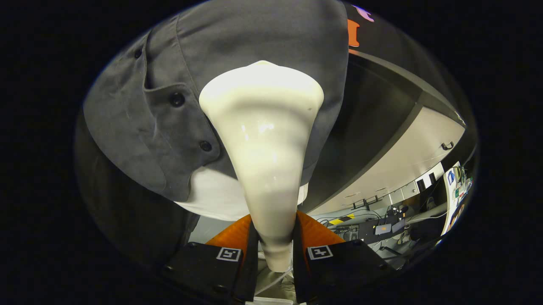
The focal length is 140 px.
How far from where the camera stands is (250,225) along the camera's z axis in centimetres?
10.7

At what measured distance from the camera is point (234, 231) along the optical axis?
0.305 feet

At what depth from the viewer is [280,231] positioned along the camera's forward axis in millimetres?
99

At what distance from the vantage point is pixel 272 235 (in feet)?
0.320

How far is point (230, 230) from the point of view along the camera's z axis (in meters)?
0.093

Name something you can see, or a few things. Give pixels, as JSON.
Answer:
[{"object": "white garment", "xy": [214, 197]}, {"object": "dark grey shirt", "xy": [237, 47]}, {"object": "cream-white garment steamer", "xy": [263, 139]}]

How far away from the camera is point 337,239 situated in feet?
0.246
